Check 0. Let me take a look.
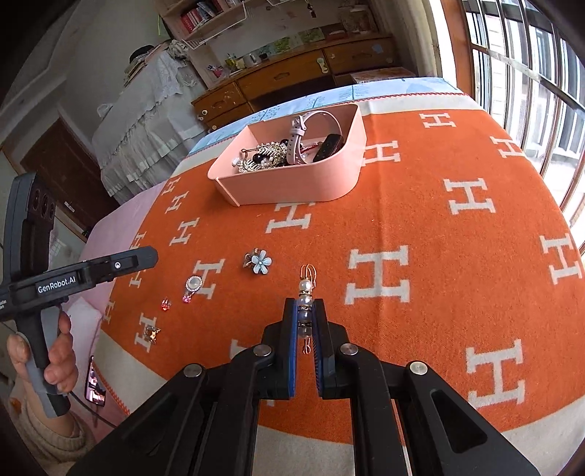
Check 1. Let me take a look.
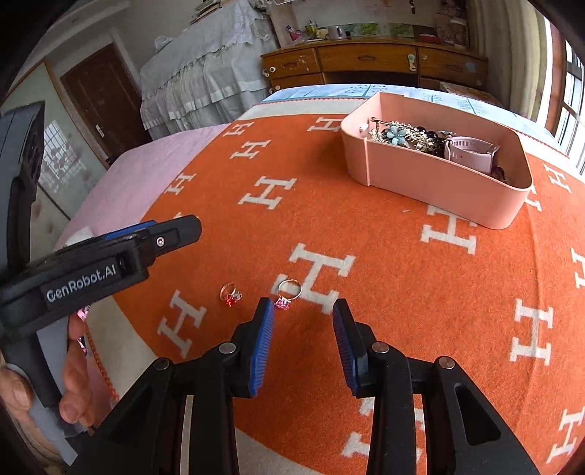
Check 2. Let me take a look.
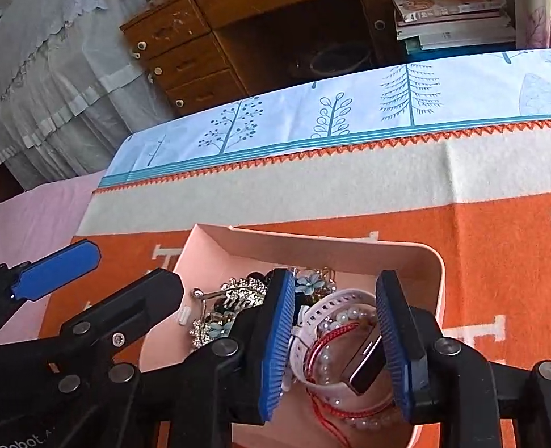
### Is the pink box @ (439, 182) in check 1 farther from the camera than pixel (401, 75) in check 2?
No.

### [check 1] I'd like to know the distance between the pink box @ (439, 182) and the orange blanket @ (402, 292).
8.8 cm.

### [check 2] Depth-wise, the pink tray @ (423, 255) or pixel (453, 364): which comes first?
Pixel (453, 364).

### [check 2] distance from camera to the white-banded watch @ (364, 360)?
16.2 cm.

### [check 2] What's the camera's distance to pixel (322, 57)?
125.1 cm.

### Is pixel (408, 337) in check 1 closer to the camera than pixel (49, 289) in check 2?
Yes.

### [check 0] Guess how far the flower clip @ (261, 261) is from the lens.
19.3 cm.

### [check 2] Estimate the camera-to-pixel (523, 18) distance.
42.8 cm.

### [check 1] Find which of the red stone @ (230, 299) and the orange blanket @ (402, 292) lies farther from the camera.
The red stone.

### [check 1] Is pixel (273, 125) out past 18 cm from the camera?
Yes.

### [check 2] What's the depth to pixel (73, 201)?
79.1 cm.

